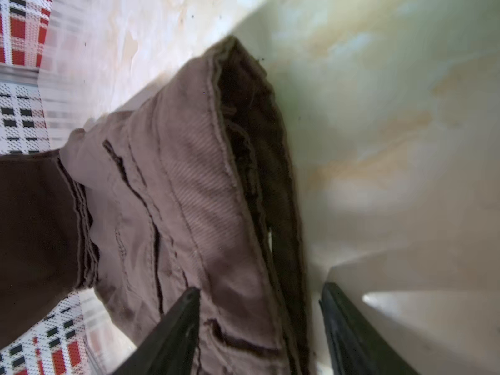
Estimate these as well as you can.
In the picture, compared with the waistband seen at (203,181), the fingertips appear lower.
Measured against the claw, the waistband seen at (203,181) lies left.
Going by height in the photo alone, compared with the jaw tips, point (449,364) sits lower.
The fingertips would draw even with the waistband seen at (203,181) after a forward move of 0.015 m.
